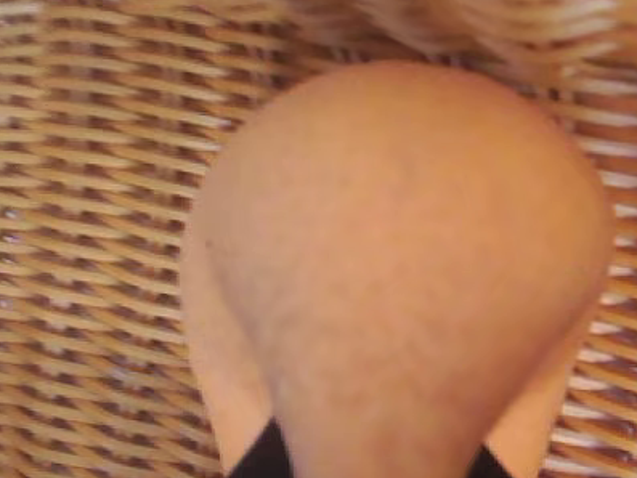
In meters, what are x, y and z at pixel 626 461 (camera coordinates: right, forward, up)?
(0.055, 0.145, -0.040)

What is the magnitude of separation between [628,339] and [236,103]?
9.0 centimetres

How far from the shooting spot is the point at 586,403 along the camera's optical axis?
0.147 meters

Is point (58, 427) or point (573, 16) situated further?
point (58, 427)

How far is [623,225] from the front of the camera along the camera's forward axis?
143mm

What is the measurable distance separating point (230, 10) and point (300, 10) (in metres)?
0.018

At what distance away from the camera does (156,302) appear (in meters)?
0.183

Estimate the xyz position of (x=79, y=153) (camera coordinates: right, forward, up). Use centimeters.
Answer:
(-5.3, 18.8, 1.9)

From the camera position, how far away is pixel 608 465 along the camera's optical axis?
0.146 m

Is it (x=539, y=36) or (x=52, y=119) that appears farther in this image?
(x=52, y=119)

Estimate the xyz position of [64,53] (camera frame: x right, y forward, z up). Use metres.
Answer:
(-0.057, 0.189, 0.042)

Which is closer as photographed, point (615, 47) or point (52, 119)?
point (615, 47)

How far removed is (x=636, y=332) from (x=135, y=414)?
10.8 cm

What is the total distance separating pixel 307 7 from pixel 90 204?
6.9cm

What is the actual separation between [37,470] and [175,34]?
0.344 ft

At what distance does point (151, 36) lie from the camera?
0.592ft

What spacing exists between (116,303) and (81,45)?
58 millimetres

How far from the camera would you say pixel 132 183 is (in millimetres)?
184

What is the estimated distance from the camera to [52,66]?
0.191 metres

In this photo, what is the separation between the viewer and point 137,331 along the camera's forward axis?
0.605 ft

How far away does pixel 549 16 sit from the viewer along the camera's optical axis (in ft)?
0.427
